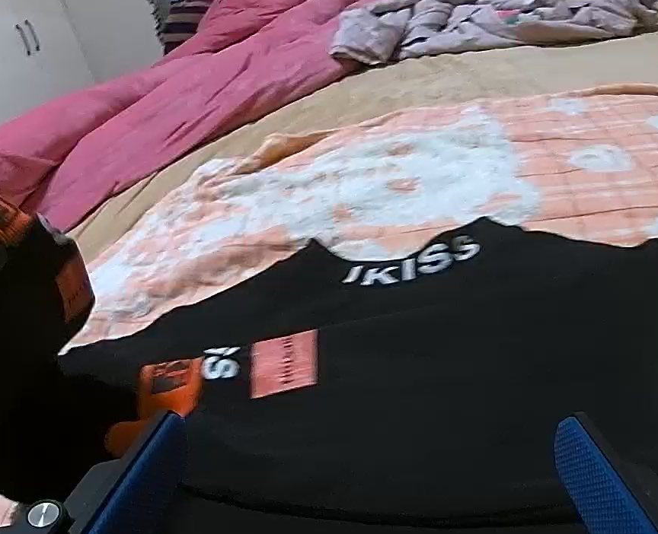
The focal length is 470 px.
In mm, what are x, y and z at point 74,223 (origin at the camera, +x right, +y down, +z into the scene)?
(-496, -89, 810)

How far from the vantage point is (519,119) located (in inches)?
19.49

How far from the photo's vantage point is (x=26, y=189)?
2.586ft

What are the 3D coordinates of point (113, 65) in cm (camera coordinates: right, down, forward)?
(-135.1, -124.7, 247.9)

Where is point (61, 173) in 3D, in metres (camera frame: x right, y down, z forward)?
(-0.558, -0.198, 0.844)

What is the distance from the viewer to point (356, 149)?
542 millimetres

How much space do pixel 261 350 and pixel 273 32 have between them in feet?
3.314

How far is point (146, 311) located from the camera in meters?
0.406

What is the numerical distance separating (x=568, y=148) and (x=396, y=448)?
1.162 ft

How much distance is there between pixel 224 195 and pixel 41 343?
379mm

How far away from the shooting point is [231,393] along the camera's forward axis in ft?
0.899

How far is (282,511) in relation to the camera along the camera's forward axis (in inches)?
7.83

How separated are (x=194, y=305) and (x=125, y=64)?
2697 mm

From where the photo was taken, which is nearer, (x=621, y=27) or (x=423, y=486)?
(x=423, y=486)

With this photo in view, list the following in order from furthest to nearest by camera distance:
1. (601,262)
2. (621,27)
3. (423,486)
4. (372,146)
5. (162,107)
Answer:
(162,107) → (621,27) → (372,146) → (601,262) → (423,486)

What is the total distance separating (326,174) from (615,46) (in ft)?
2.063

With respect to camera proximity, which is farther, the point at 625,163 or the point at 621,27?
the point at 621,27

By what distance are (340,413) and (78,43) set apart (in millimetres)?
3102

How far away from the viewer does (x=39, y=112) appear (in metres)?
0.860

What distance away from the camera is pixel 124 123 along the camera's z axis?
907 millimetres

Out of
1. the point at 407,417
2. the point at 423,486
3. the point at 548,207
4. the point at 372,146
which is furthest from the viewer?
the point at 372,146

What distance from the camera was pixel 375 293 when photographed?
1.009 feet

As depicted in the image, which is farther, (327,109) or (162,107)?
(162,107)
